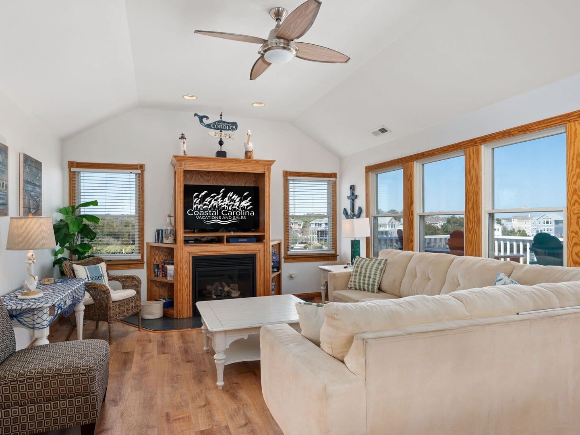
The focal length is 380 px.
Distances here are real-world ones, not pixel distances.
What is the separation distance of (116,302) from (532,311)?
376cm

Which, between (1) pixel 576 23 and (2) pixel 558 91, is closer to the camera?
(1) pixel 576 23

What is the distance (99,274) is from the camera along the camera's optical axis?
4.33 metres

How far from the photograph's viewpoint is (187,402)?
8.60 feet

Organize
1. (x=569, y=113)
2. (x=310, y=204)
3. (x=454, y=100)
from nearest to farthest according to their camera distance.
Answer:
(x=569, y=113) < (x=454, y=100) < (x=310, y=204)

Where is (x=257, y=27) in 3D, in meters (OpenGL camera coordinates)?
(-0.26, 1.54, -3.11)

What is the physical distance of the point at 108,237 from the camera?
5215mm

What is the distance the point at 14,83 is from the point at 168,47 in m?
1.25

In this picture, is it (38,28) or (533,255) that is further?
(533,255)

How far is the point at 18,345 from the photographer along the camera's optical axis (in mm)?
3239

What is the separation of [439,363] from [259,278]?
3846 millimetres

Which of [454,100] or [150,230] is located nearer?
[454,100]

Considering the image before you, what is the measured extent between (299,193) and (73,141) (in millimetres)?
3300

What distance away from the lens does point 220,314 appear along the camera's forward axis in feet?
11.0

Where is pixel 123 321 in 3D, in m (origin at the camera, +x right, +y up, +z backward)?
(-2.07, -1.30, -4.75)

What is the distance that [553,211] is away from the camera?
3223 millimetres

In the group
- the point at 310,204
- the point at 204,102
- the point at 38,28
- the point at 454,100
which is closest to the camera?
the point at 38,28

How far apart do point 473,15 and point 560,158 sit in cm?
138

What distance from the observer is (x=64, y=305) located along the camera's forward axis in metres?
2.82

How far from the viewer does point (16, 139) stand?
3281 millimetres

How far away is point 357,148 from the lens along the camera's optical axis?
575cm

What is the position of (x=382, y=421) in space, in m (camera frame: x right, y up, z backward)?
(0.35, -0.77, -1.47)

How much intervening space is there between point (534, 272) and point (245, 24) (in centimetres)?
283
